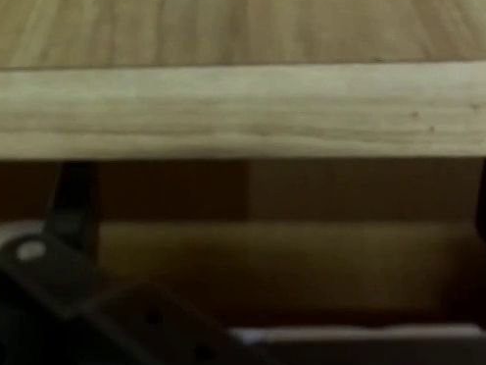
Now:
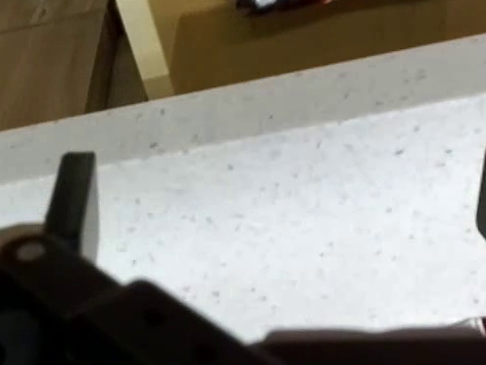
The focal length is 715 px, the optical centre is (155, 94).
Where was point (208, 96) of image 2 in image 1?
out of view
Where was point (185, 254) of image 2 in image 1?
out of view
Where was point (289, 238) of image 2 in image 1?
out of view
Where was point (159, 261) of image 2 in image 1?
out of view
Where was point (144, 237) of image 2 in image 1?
out of view
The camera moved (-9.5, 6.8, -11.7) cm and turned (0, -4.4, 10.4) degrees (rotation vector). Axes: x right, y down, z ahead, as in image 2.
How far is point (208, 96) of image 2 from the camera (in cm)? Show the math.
In image 1: out of view, so can't triangulate
Depth by eye ≈ 27.5 cm
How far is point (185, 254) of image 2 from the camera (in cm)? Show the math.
In image 1: out of view, so can't triangulate
Depth by eye ≈ 27.8 cm
